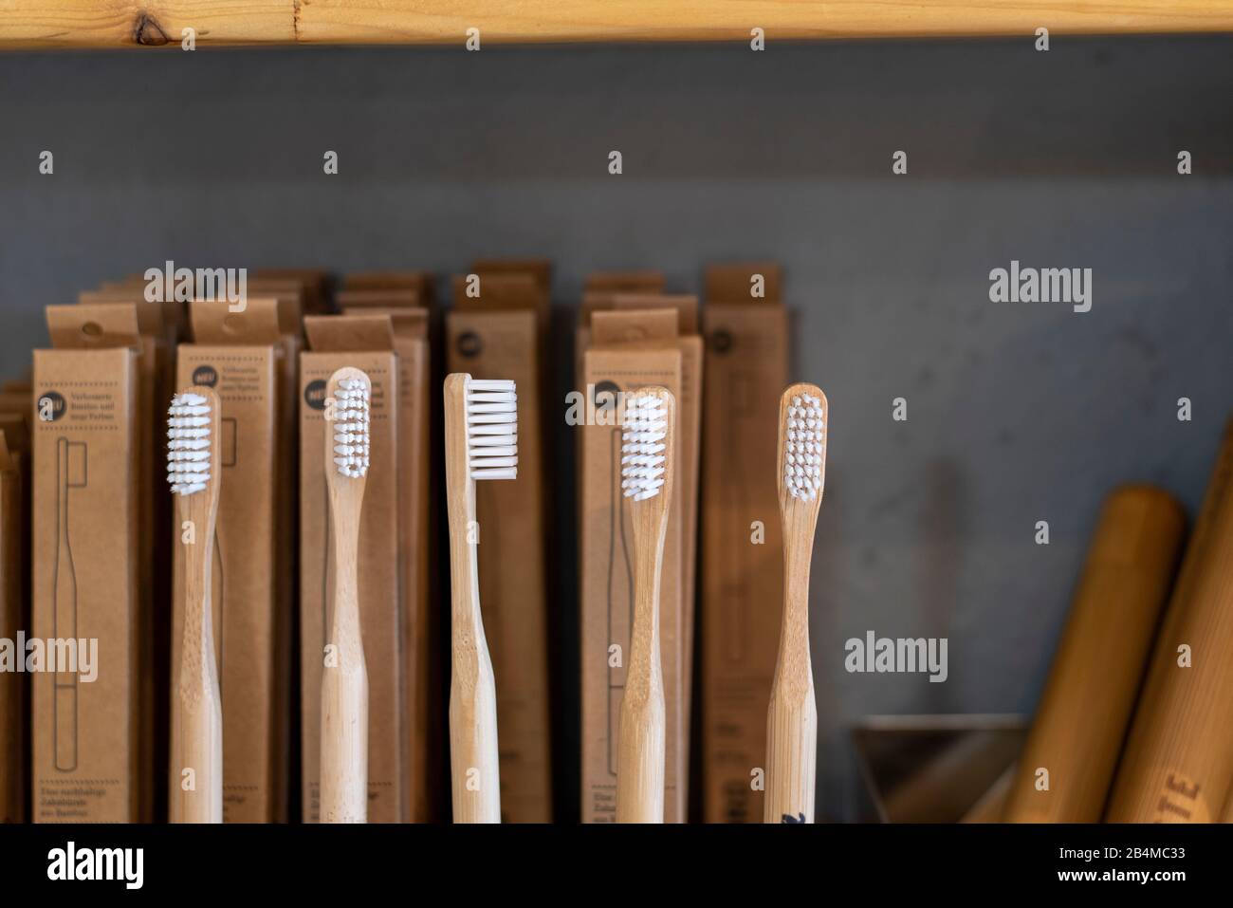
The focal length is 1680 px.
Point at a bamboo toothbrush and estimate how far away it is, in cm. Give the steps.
Location: (343, 611)
Edge pixels: (343, 822), (346, 366)
Span in the image = √((346 − 343)² + (822 − 366)²) = 456 px
True span ≈ 12.7 cm
Distance = focal length × true span / span in the image = 1680 × 12.7 / 456 = 46.8 cm
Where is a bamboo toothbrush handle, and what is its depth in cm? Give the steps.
Location: (468, 634)
Edge pixels: (452, 375), (479, 820)
Span in the image = √((479 − 452)² + (820 − 375)²) = 446 px
True span ≈ 12.3 cm
Distance = focal length × true span / span in the image = 1680 × 12.3 / 446 = 46.3 cm
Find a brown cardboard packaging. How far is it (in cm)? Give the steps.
Location: (728, 535)
Edge pixels: (734, 822), (744, 269)
Span in the image = √((744 − 734)² + (822 − 269)²) = 553 px
True span ≈ 17.7 cm
Distance = focal length × true span / span in the image = 1680 × 17.7 / 553 = 53.8 cm
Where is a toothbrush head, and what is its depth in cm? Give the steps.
Location: (801, 444)
Edge pixels: (801, 502), (804, 385)
Span in the image = √((804 − 801)² + (502 − 385)²) = 117 px
True span ≈ 3.2 cm
Distance = focal length × true span / span in the image = 1680 × 3.2 / 117 = 45.9 cm
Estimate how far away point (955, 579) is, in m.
0.580
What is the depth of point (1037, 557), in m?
0.579
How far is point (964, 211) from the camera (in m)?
0.563
